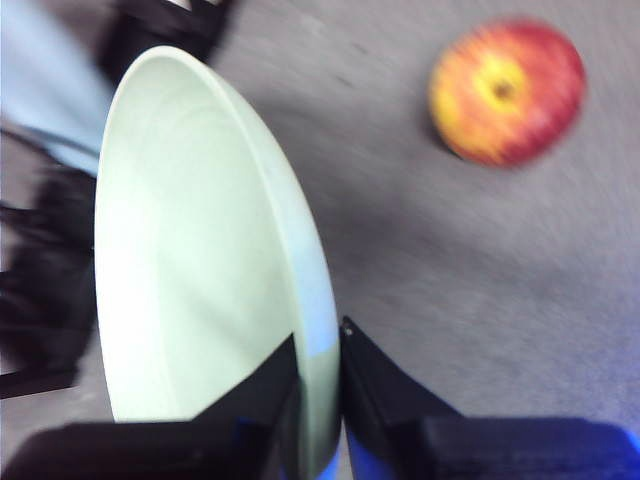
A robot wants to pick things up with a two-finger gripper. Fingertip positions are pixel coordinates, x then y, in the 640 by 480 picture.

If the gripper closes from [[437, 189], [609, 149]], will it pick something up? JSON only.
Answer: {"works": false, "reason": "slips"}

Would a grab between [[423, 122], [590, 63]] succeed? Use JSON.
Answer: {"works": true}

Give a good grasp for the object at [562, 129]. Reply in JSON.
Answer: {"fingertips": [[419, 128], [607, 92]]}

